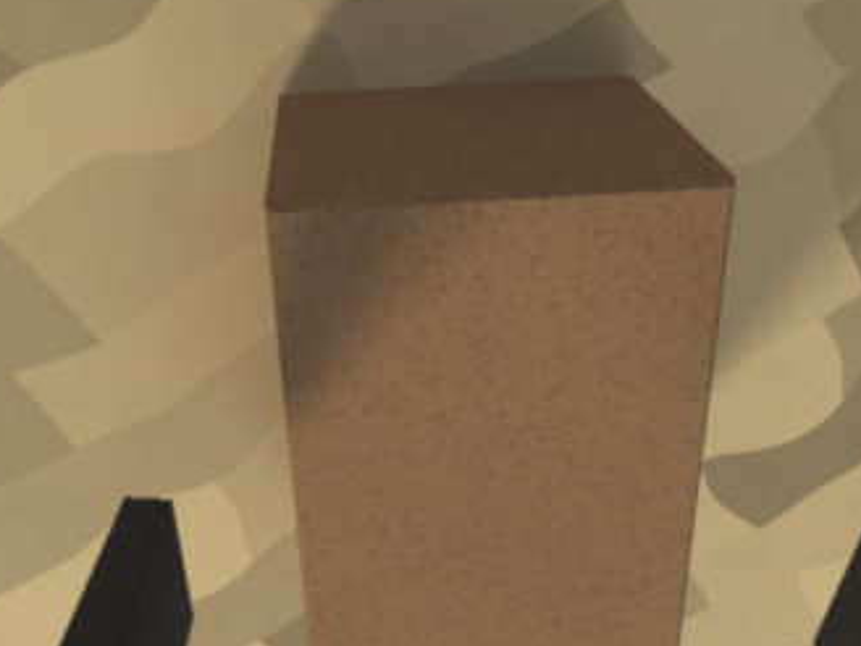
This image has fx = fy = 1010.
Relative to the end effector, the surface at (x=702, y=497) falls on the right.
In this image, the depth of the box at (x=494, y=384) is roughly 13.0 cm.
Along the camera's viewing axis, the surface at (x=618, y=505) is 14.0 cm out.
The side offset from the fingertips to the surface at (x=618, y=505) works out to 1.7 cm to the right.
